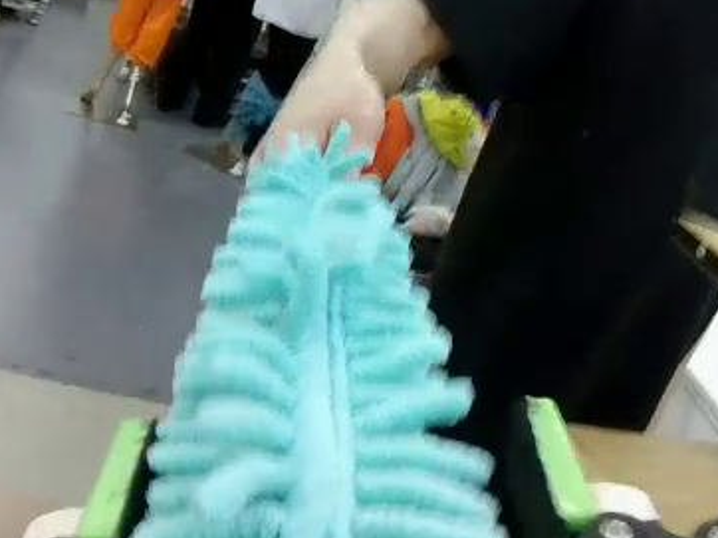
Looking through the camera, the spot at pixel [90, 126] is about 3.13 meters away.
The spot at pixel [193, 118] is at a depth of 3.68 meters.
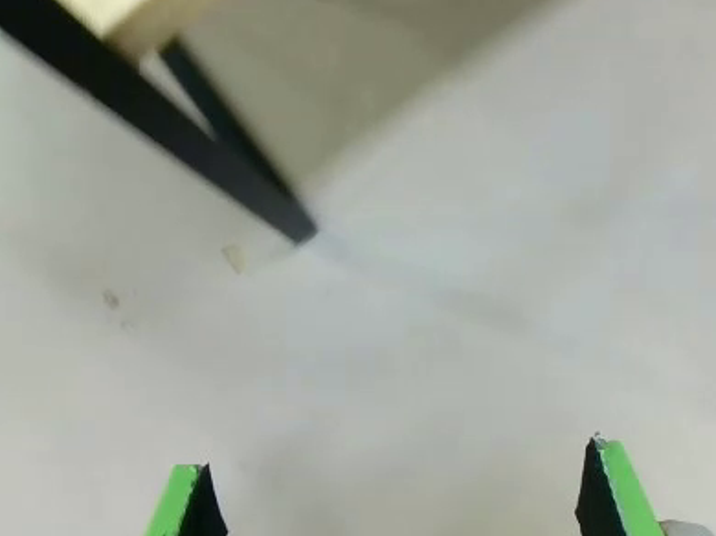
Looking through the camera, the spot at pixel [324, 529] is about 0.25 meters away.
The spot at pixel [514, 533] is at a depth of 0.24 meters.
